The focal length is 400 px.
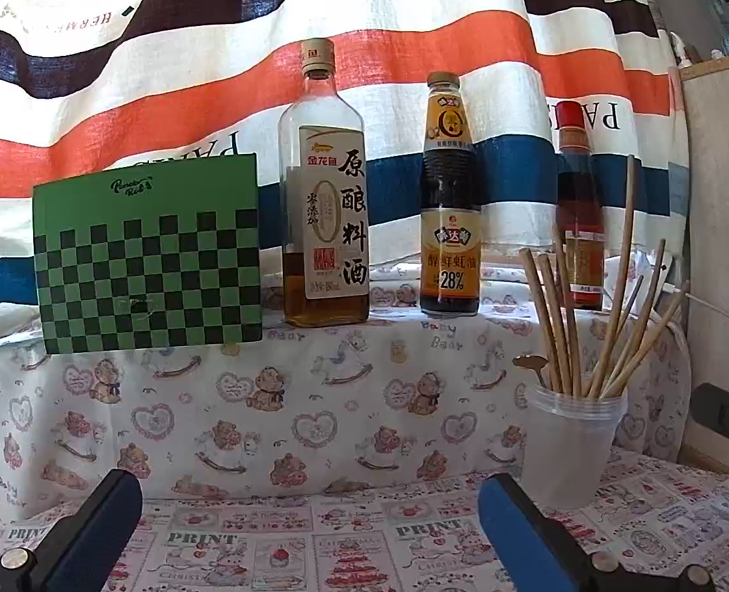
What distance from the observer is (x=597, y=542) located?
0.22 metres

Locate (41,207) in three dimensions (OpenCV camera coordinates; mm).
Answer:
(-226, -76, 215)

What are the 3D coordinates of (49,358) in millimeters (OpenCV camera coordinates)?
(-249, 41, 244)

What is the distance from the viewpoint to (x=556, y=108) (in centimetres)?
42.0

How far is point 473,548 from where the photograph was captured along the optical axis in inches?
9.35

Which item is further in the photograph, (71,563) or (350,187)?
(350,187)

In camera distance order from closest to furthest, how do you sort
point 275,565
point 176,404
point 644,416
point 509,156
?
point 275,565 < point 176,404 < point 509,156 < point 644,416

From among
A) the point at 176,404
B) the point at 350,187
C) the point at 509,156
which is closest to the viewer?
the point at 176,404

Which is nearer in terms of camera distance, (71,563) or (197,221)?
(71,563)

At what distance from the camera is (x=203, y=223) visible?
24.9cm

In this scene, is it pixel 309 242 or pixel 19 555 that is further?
pixel 309 242

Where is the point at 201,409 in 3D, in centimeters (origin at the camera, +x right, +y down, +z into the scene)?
(-12.7, 8.7, 28.3)

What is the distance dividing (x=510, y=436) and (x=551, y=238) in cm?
19.6

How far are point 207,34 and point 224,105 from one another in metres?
0.08

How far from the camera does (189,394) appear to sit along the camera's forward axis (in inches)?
11.00

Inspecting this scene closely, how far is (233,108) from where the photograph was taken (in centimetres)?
35.2

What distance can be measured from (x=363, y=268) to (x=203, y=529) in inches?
9.67

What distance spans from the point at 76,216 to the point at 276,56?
24.1 centimetres

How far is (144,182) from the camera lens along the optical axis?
234 millimetres

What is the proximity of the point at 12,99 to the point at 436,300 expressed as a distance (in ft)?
1.59

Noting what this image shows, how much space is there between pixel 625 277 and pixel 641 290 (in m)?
0.29

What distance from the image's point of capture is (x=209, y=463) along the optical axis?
0.922 feet

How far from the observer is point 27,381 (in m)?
0.24
